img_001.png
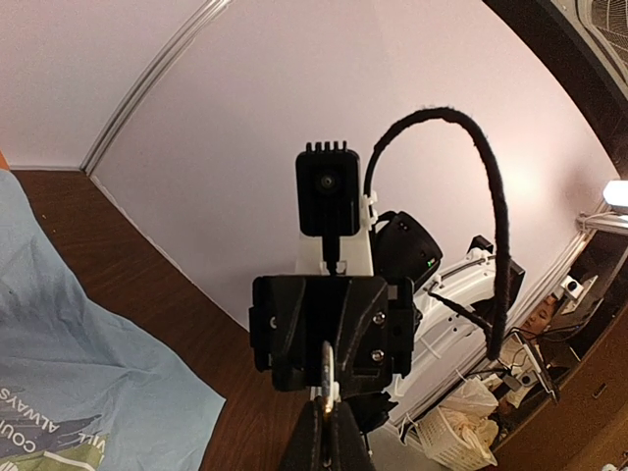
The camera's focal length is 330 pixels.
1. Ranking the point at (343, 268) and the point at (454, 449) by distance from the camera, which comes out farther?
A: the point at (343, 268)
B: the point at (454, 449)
B
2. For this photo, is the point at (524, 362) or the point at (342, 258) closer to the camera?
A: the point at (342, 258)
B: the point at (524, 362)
A
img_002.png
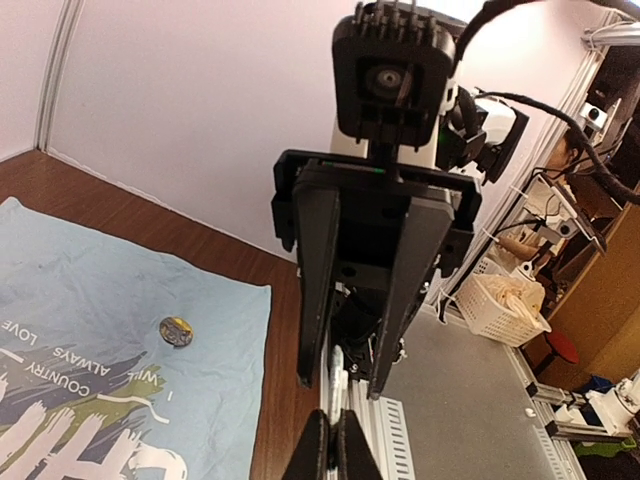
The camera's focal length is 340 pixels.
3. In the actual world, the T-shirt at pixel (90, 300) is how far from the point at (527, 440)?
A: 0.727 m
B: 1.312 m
A
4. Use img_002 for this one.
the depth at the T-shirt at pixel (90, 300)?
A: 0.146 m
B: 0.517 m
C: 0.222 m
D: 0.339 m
D
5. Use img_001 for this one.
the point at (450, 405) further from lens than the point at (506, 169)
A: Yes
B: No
A
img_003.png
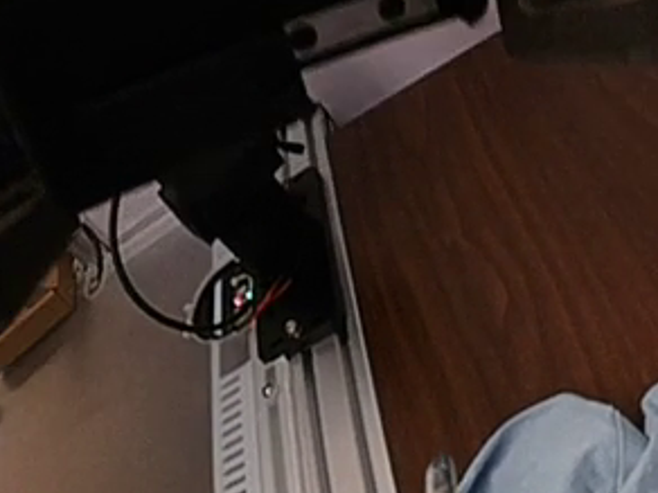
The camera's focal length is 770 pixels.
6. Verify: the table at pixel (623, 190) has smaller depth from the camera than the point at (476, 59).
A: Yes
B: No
A
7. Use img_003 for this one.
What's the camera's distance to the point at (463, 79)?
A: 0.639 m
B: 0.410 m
A
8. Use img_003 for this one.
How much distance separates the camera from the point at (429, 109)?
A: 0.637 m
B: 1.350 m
A
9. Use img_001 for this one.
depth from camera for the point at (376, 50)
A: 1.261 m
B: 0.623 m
B
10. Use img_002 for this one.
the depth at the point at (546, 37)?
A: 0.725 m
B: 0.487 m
B
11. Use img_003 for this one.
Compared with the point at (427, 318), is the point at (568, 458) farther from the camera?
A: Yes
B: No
B
